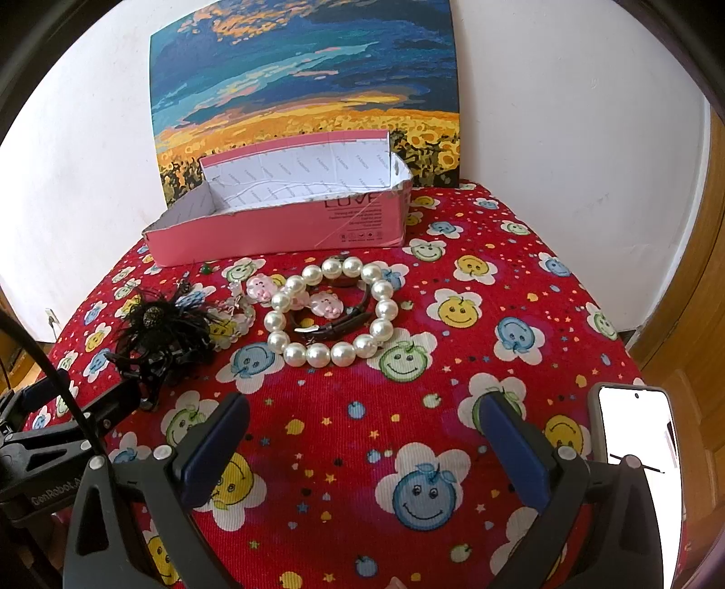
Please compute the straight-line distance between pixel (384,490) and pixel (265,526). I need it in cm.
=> roughly 5.2 centimeters
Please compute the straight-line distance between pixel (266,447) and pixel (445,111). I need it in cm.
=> roughly 42.7 centimeters
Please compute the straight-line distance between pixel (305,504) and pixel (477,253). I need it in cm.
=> roughly 22.0 centimeters
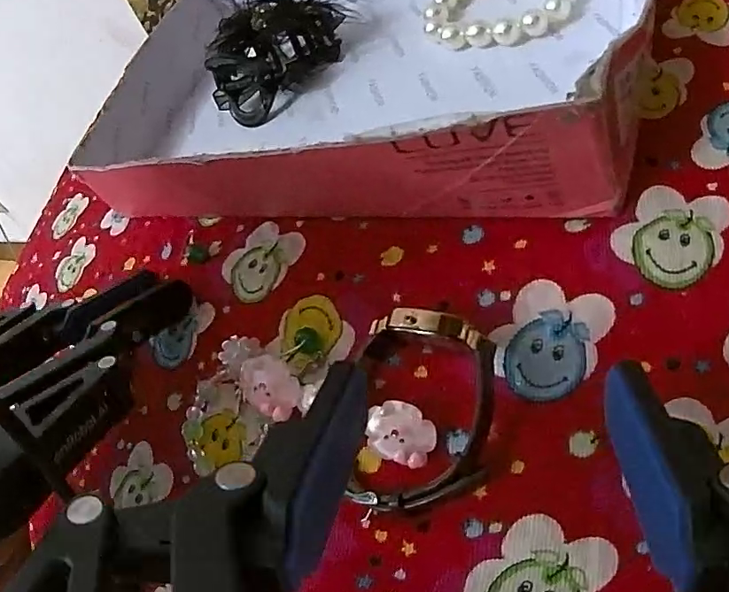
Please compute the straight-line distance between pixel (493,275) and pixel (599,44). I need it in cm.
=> roughly 11.7 centimeters
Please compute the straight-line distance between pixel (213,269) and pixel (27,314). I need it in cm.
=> roughly 9.6 centimeters
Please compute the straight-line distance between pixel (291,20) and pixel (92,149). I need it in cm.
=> roughly 13.7 centimeters
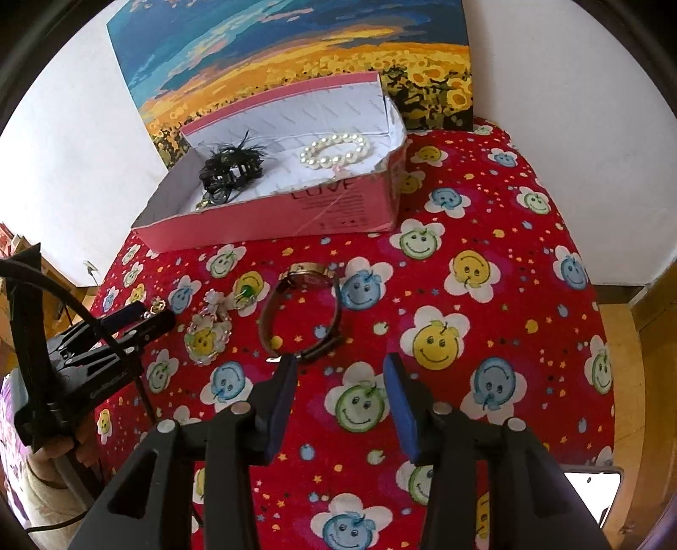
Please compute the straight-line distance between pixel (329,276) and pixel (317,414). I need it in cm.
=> roughly 8.3 centimeters
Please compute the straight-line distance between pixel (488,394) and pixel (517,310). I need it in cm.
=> roughly 5.5 centimeters
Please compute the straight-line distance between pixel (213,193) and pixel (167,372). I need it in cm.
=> roughly 19.8 centimeters
